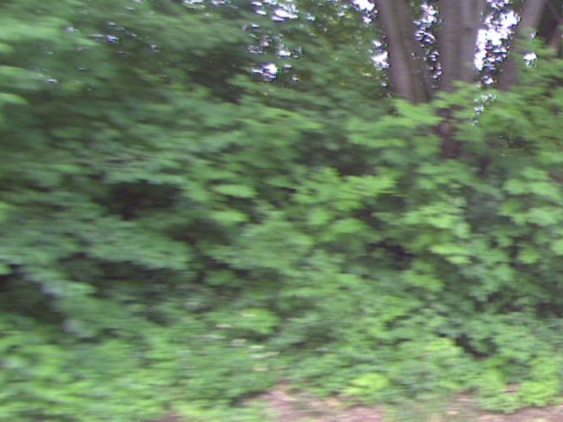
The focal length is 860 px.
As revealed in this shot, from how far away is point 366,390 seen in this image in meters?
5.89

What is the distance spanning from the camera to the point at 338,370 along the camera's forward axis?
6006 millimetres

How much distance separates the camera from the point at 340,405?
568 cm

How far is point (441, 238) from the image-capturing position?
631cm

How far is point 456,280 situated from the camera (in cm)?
663

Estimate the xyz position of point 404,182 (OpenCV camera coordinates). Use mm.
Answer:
(958, -227, 6811)

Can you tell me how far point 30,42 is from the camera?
513 centimetres

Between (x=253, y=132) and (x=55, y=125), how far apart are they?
4.80ft

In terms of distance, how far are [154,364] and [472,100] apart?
2847mm

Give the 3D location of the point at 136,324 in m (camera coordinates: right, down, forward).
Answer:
(-0.91, 0.73, 6.01)

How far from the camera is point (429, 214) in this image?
6.31m

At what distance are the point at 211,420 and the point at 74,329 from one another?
108 cm

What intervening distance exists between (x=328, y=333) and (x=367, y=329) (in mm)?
284

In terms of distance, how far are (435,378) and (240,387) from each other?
1.37 metres

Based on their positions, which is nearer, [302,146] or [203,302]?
[203,302]

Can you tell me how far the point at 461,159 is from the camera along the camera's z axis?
7.41 meters

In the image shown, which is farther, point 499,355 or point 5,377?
point 499,355

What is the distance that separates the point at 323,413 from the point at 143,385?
1092 millimetres

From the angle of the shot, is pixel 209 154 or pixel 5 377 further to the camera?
pixel 209 154

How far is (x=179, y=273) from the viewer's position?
632 cm

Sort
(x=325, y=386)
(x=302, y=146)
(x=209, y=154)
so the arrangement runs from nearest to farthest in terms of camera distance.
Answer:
(x=325, y=386), (x=209, y=154), (x=302, y=146)

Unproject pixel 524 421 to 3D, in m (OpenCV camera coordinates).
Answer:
(1.69, 1.43, 5.83)

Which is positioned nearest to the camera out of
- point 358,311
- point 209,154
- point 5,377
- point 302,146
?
point 5,377
